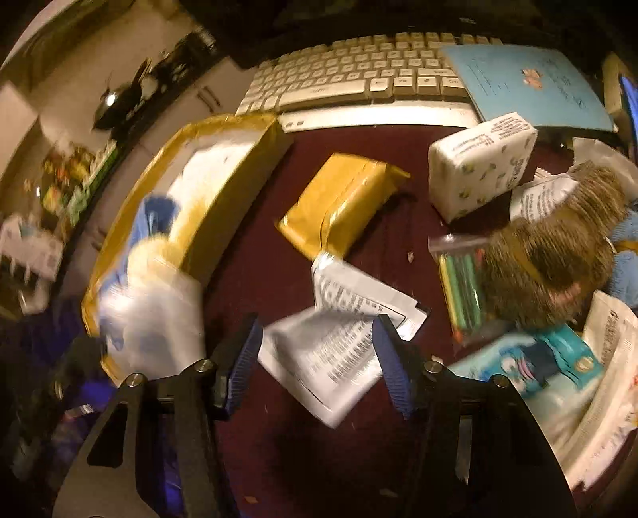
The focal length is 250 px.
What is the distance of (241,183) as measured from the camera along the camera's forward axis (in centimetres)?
19.2

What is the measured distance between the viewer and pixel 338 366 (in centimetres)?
12.8

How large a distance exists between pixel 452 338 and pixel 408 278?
0.044 metres

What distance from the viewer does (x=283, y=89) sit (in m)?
0.243

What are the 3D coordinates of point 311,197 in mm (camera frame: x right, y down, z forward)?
(-3, -44, 161)

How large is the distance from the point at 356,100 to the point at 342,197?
14.0 centimetres

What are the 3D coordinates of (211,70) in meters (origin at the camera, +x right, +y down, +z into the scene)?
(-0.492, -0.901, 0.808)

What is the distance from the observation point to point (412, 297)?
0.425 feet

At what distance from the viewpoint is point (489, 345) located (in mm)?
97

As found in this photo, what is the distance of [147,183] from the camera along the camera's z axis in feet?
0.862

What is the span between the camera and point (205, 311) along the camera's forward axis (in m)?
0.182

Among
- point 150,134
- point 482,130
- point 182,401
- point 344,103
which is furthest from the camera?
point 150,134

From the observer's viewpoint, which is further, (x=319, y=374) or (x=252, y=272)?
(x=252, y=272)

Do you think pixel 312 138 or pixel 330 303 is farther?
pixel 312 138

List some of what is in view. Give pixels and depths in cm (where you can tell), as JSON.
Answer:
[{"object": "tissue pack", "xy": [478, 167], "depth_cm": 9.4}, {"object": "pen bag", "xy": [462, 286], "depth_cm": 11.3}, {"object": "brown furry toy", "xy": [558, 255]}]

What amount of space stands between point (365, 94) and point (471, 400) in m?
0.248

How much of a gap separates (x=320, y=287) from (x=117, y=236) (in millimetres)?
289

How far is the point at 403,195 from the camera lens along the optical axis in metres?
0.159
